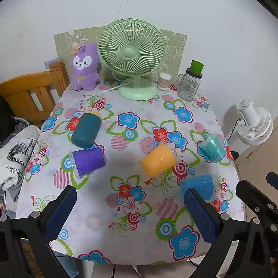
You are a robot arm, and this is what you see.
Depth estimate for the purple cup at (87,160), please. 11.3 inches.
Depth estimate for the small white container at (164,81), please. 21.8 inches.
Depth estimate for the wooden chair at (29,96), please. 23.3 inches.
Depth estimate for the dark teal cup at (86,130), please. 13.8 inches.
